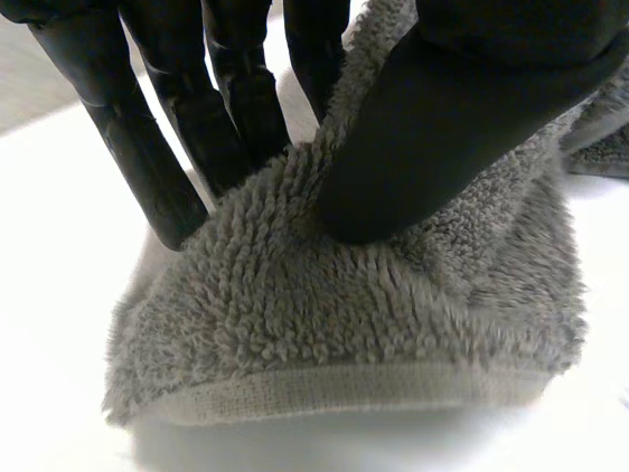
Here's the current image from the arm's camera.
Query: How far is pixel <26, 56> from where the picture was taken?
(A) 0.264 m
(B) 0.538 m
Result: (B) 0.538 m
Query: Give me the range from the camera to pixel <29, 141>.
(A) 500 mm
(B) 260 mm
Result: (A) 500 mm
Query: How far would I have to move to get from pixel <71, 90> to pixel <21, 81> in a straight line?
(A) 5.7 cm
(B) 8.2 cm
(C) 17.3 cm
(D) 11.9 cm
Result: (A) 5.7 cm
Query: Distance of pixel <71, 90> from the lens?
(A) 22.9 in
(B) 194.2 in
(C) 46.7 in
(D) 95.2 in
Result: (A) 22.9 in
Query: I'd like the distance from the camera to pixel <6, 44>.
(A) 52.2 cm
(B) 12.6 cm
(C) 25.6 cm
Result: (A) 52.2 cm
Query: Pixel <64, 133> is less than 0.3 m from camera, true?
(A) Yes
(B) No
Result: (B) No
